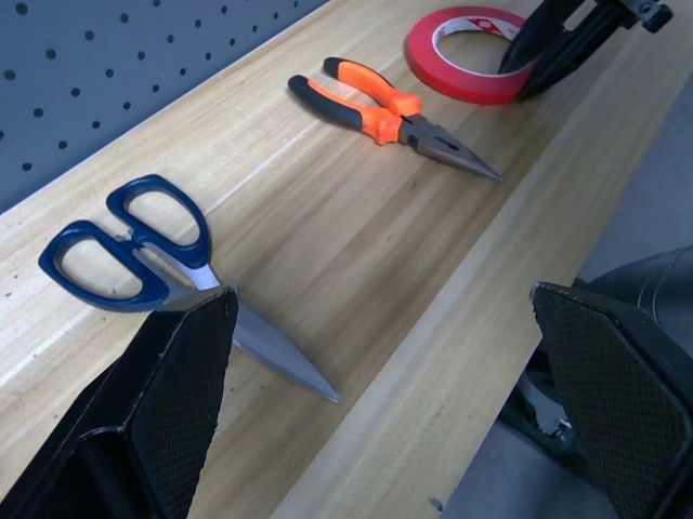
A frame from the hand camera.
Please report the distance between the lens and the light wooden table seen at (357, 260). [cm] Maybe 23.1 cm.
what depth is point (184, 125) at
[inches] Its depth is about 11.7 in.
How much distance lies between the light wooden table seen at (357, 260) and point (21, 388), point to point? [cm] roughly 17.4 cm
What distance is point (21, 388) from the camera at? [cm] Looks like 19.8 cm.
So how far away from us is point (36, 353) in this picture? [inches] Somewhere near 8.2 in.
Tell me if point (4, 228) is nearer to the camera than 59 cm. yes
